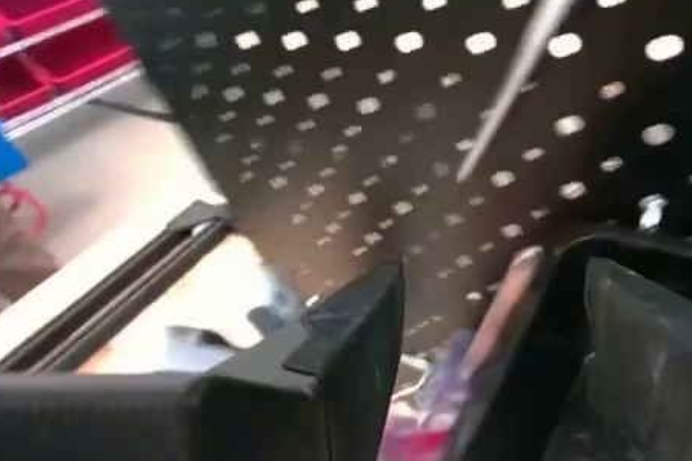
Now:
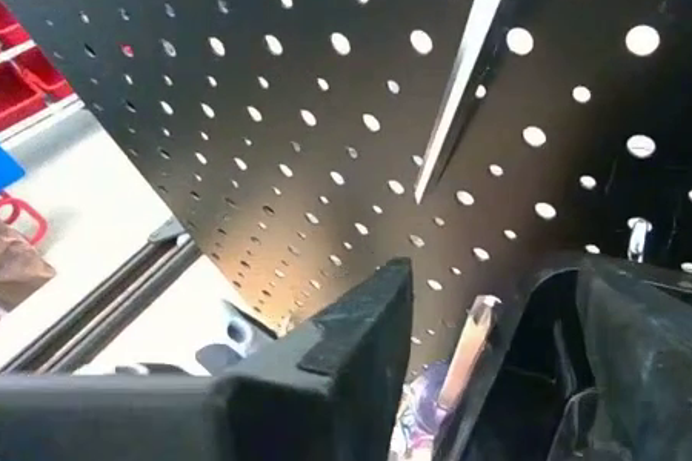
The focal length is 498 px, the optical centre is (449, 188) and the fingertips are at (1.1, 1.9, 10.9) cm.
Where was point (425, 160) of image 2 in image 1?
[473, 145]
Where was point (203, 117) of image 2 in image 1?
[266, 104]
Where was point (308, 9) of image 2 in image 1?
[383, 13]
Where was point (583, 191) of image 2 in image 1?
[605, 173]
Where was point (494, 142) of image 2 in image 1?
[531, 130]
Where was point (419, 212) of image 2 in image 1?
[457, 192]
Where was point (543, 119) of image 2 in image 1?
[576, 111]
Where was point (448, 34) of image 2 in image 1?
[508, 37]
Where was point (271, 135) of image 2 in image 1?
[330, 121]
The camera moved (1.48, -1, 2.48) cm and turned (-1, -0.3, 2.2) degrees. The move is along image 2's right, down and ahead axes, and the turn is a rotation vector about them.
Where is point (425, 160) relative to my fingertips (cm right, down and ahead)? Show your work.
Match in image 1: (473, 145)
Lens distortion: small
Corrected for the turn = (473, 145) rotated by (1, 0.3, -2.2) degrees = (474, 135)
Parallax in x = 474 - 425 = 49 px
Pixels from centre = 474 - 449 = 25 px
Depth = (focal length * move right - pixels from centre * move ahead) / parallax = (498 * 1.48 - 25 * 2.48) / 49 = (737.04 - 62) / 49 = 675.04 / 49 = 13.8 cm
Right of the camera = (x - centre x) * depth / focal length = (425 - 449) * 13.8 / 498 = -0.7 cm
Down from the camera = (y - centre y) * depth / focal length = (160 - 188) * 13.8 / 498 = -0.8 cm
From the fingertips = (right, down, depth) - fingertips = (-0.7, -0.8, 13.8) - (1.1, 1.9, 10.9) = (-1.8, -2.7, 2.9) cm
Between the fingers? no
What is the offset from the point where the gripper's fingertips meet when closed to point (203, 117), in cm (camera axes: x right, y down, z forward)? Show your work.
Match in image 1: (266, 104)
Lens distortion: small
Corrected for the turn = (266, 104) rotated by (1, 0.3, -2.2) degrees = (265, 102)
Parallax in x = 265 - 203 = 62 px
Pixels from centre = 265 - 449 = -184 px
Depth = (focal length * move right - pixels from centre * move ahead) / parallax = (498 * 1.48 - (-184) * 2.48) / 62 = (737.04 - (-456.32)) / 62 = 1193.36 / 62 = 19.2 cm
Right of the camera = (x - centre x) * depth / focal length = (203 - 449) * 19.2 / 498 = -9.5 cm
Down from the camera = (y - centre y) * depth / focal length = (117 - 188) * 19.2 / 498 = -2.7 cm
From the fingertips = (right, down, depth) - fingertips = (-9.5, -2.7, 19.2) - (1.1, 1.9, 10.9) = (-10.6, -4.6, 8.3) cm
Between the fingers? no
